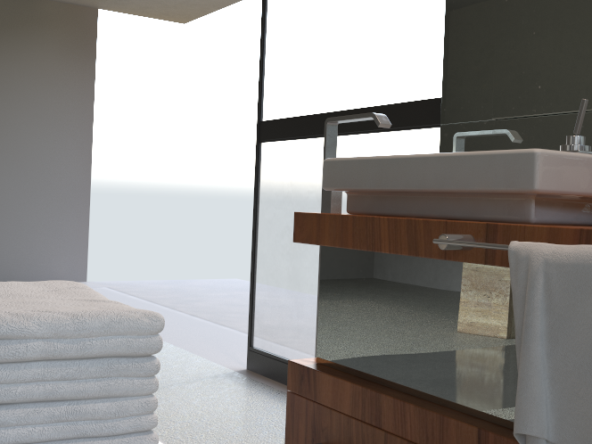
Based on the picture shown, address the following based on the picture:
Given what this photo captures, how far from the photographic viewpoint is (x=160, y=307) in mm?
5372

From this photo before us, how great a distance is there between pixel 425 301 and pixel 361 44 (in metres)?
3.80

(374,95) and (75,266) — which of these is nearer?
(374,95)

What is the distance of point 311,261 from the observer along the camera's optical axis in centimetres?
552

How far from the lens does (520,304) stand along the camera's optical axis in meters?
1.34

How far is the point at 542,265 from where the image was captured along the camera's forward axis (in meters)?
1.30

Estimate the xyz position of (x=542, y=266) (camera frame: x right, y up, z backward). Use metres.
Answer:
(0.41, -0.07, -1.30)

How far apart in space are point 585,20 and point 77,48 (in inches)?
216

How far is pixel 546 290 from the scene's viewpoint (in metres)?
1.29

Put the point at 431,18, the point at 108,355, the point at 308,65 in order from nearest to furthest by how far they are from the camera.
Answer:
the point at 108,355 < the point at 431,18 < the point at 308,65

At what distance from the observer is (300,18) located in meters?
5.81

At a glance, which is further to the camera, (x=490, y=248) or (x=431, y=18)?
(x=431, y=18)

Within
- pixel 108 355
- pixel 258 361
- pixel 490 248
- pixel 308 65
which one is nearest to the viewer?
pixel 108 355

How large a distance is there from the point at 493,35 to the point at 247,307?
3.66 m

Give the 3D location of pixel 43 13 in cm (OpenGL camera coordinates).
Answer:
(-206, 170, -650)

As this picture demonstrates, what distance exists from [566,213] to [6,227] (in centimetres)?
557

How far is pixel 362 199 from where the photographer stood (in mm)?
2060

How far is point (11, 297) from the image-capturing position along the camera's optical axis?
2.51ft

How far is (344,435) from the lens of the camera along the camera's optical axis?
75.6 inches

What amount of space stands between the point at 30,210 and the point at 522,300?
5776mm

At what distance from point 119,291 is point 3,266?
102cm

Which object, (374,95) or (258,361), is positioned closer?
(258,361)

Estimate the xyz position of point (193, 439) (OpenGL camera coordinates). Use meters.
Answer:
(-0.31, -0.66, -2.44)
